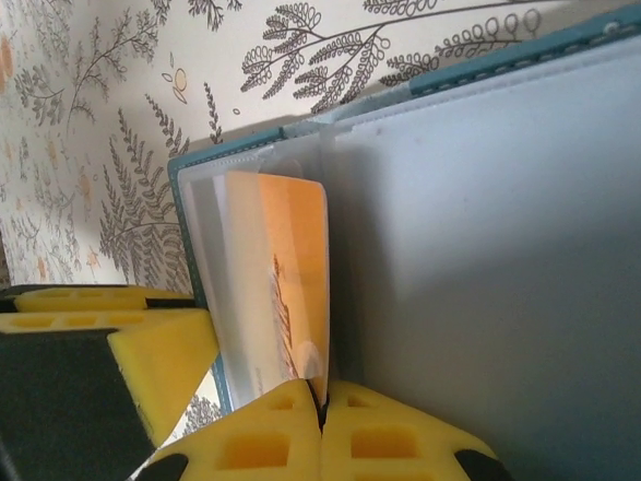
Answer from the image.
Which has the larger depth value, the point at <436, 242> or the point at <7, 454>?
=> The point at <7, 454>.
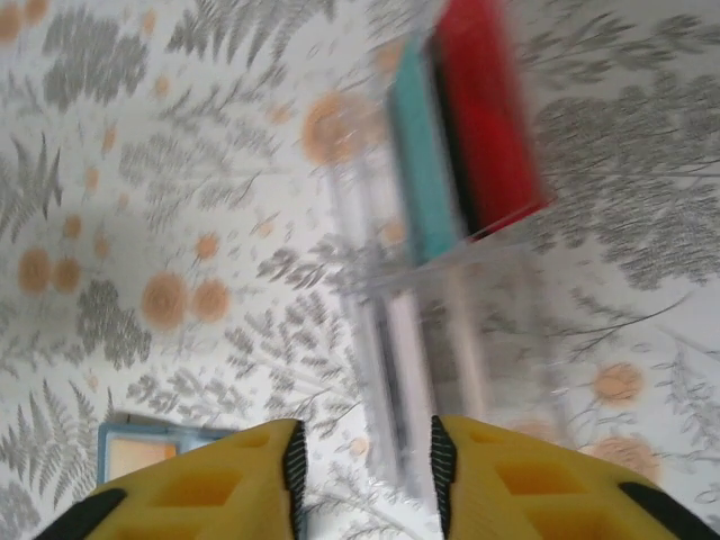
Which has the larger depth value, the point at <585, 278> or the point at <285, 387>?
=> The point at <285, 387>.
